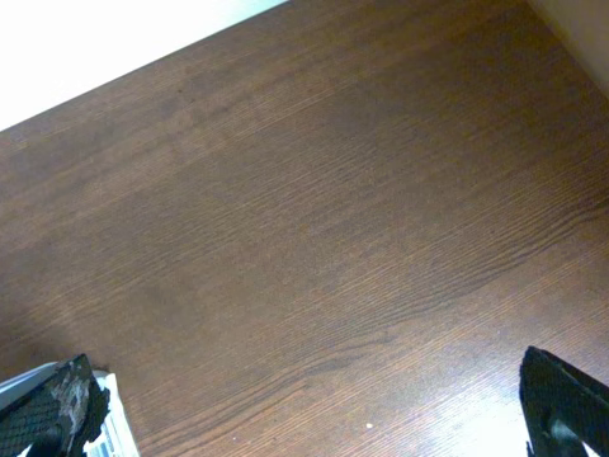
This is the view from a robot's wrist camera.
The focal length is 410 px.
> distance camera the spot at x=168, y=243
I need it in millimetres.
Approximately 446 mm.
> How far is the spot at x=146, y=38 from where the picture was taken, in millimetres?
Roughly 476 mm from the viewpoint.
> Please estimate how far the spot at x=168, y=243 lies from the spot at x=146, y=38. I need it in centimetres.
About 24 cm.
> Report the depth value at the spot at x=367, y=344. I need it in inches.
About 17 in.
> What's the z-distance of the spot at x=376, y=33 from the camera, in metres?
The spot at x=376, y=33 sits about 0.52 m away.
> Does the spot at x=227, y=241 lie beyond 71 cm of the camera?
no
